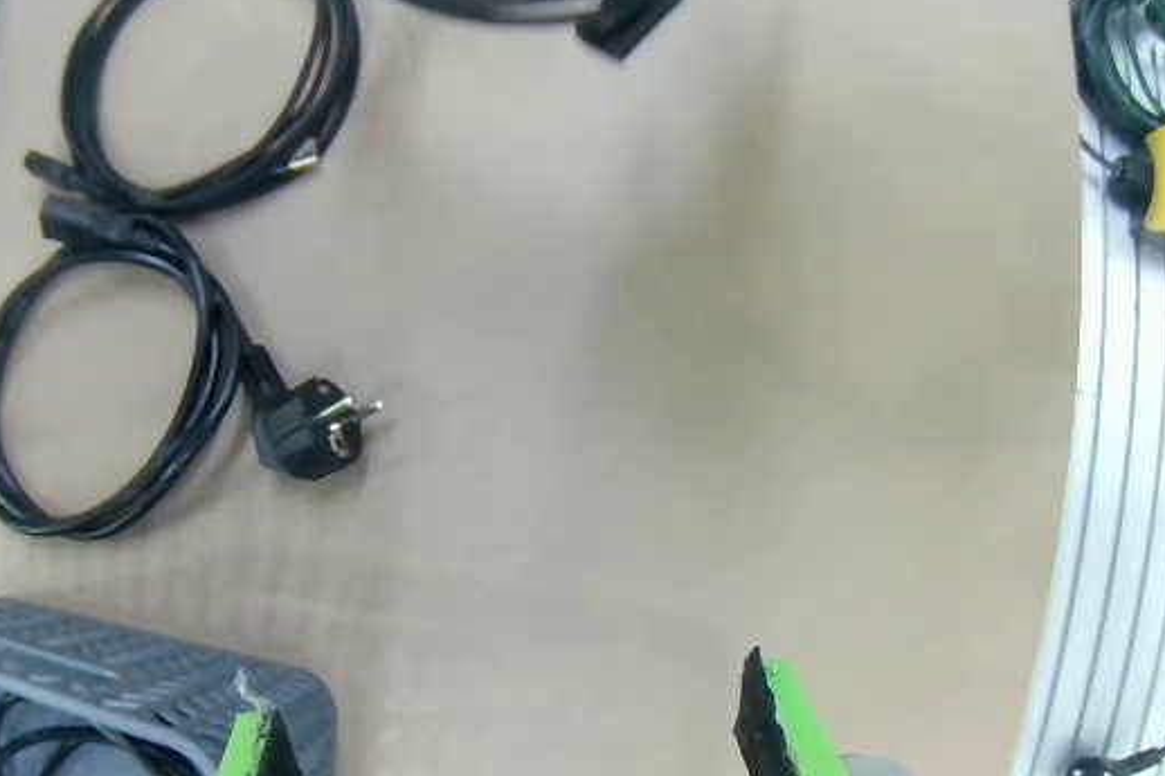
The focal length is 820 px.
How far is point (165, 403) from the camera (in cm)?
33.8
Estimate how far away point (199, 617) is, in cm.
33.8
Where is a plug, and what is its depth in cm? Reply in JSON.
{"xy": [306, 423], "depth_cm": 30.1}
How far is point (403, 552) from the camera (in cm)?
33.0
